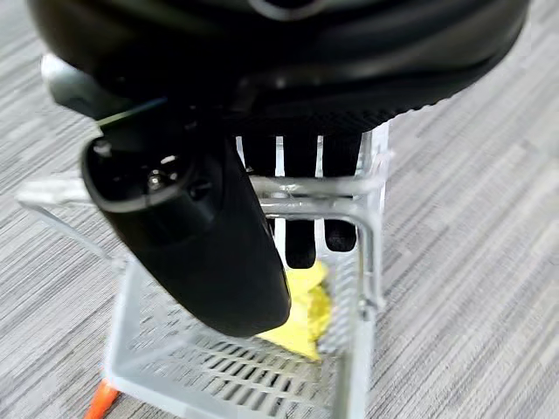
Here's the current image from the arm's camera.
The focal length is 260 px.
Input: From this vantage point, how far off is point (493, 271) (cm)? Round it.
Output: Around 62 centimeters
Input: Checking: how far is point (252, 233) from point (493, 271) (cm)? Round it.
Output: Around 77 centimeters
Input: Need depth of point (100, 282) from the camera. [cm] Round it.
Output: Around 67 centimeters
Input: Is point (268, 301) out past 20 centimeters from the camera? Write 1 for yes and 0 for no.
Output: 0
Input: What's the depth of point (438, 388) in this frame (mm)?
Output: Around 543 millimeters
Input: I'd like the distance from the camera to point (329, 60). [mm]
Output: Around 48 millimeters
